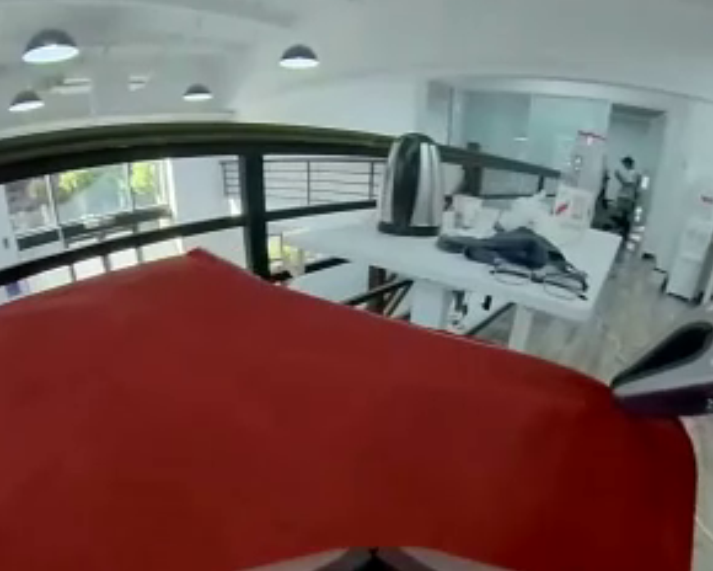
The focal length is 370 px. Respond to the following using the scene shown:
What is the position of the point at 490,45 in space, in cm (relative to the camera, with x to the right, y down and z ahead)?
(166.5, -313.9, 440.5)

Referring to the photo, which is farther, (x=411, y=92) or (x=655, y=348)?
(x=411, y=92)

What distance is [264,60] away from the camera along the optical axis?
6.508 meters

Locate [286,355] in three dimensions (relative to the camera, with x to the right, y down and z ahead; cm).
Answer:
(-6.8, 6.7, 35.3)

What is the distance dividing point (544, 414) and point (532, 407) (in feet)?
0.039

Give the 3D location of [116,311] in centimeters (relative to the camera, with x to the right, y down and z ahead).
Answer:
(-31.3, 2.4, 44.2)

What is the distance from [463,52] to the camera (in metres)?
4.643

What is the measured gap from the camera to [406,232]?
830 millimetres

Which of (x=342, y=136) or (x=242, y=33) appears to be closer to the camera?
(x=342, y=136)

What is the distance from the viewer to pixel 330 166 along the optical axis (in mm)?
6486

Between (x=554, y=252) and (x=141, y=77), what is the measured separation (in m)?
7.456

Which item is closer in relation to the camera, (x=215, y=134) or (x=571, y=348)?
(x=215, y=134)

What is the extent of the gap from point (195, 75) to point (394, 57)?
151.78 inches

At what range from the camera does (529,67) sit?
13.829ft

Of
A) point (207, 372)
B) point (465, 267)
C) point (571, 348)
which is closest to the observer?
point (207, 372)

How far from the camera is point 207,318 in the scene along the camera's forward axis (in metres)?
0.428

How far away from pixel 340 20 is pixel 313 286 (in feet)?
14.509

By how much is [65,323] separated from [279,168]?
731.1cm

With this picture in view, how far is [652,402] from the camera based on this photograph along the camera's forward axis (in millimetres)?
220

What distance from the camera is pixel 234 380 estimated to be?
0.313m

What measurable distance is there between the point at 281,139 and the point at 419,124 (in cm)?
523.6

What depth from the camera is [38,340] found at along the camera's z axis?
14.20 inches

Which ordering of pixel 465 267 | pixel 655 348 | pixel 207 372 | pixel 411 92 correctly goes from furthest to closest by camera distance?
pixel 411 92
pixel 465 267
pixel 207 372
pixel 655 348
